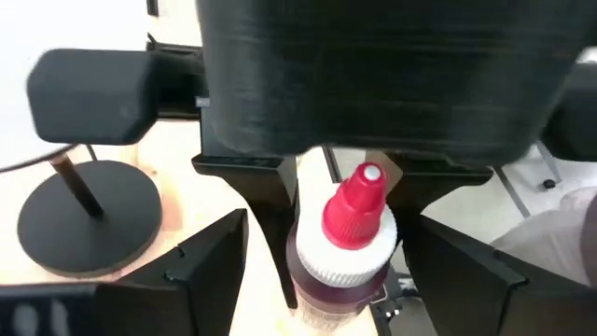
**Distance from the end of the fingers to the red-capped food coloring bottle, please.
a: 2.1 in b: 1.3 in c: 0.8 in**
b

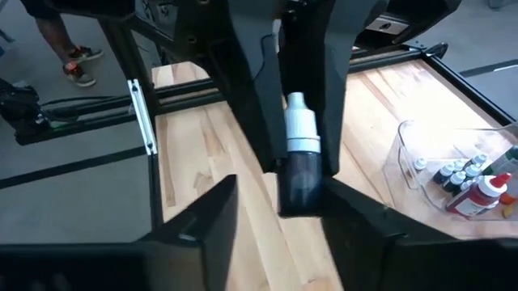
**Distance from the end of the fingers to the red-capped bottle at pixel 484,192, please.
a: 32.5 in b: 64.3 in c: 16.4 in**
c

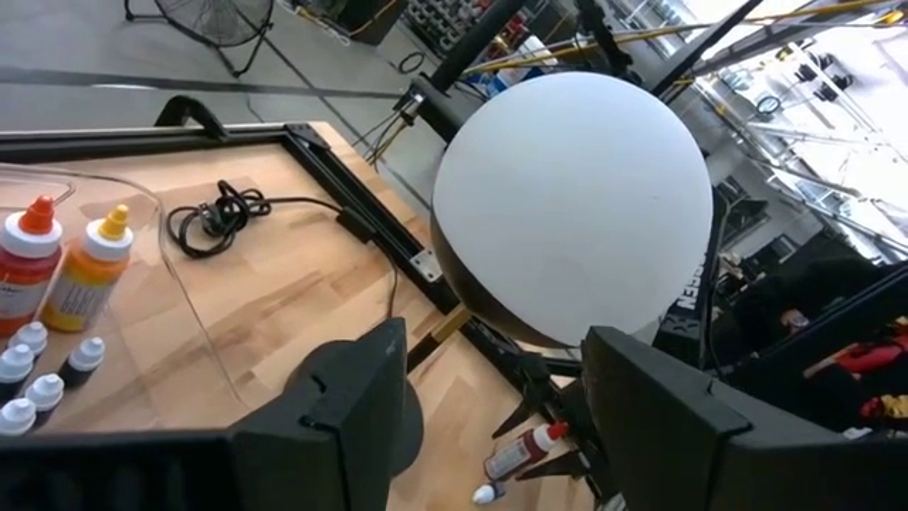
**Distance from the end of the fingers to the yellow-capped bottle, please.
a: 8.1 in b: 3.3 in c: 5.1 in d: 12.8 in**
d

